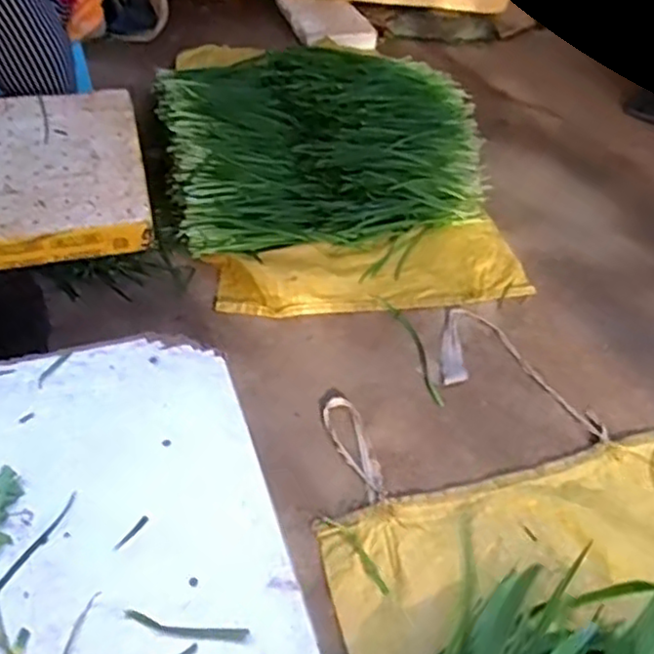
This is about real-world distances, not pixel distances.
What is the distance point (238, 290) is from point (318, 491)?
38.2cm

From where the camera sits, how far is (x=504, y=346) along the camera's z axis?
1.06 metres

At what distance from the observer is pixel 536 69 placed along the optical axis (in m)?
1.72

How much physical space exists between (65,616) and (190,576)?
9.2 cm

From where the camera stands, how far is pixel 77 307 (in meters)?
1.08

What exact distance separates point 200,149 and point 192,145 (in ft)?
0.06

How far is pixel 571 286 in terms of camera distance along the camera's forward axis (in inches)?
45.68

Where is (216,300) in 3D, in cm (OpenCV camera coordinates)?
(-18.2, -4.4, 110.4)

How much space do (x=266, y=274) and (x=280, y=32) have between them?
1.01 meters

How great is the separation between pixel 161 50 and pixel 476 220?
3.174ft

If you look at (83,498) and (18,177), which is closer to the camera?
(83,498)

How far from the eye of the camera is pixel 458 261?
3.963 feet

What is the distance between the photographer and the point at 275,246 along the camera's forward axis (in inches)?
46.81

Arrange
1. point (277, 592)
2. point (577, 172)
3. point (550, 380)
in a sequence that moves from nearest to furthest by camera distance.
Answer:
1. point (277, 592)
2. point (550, 380)
3. point (577, 172)

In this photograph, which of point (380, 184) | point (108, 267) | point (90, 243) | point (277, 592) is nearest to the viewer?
point (277, 592)

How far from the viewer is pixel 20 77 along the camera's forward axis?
3.598ft

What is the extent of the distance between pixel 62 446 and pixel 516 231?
941 millimetres

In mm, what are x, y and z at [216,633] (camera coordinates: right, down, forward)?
(-81, 225, 491)

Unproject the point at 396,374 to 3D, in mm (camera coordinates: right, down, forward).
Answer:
(107, 73, 1028)

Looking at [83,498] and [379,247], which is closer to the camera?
[83,498]

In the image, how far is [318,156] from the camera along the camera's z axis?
1.25 metres

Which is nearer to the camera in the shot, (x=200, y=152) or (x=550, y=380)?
(x=550, y=380)

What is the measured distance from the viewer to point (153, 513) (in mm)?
550
